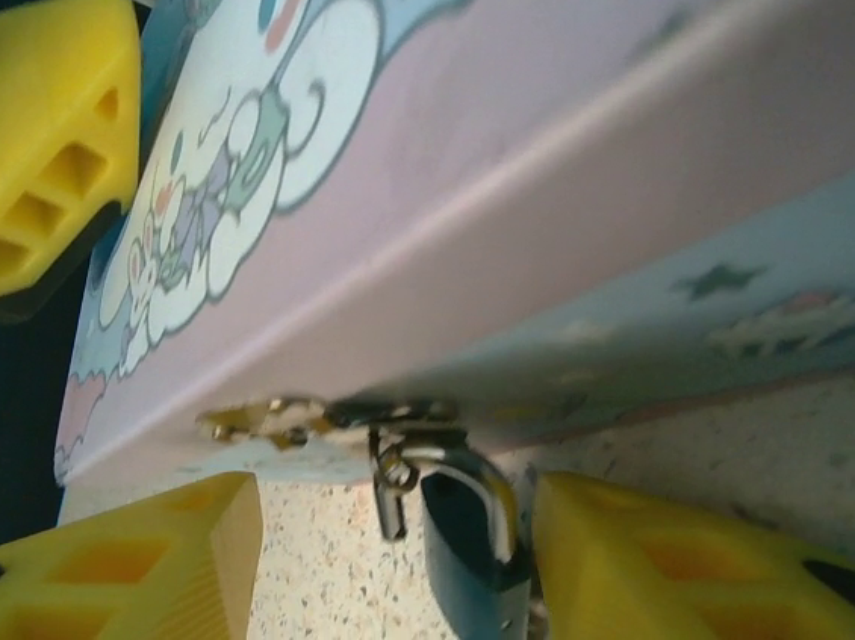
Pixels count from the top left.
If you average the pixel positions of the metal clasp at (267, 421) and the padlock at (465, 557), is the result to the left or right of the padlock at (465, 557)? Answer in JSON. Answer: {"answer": "left"}
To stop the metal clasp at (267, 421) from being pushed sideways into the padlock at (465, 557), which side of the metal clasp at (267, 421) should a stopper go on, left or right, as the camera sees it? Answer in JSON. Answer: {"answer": "right"}
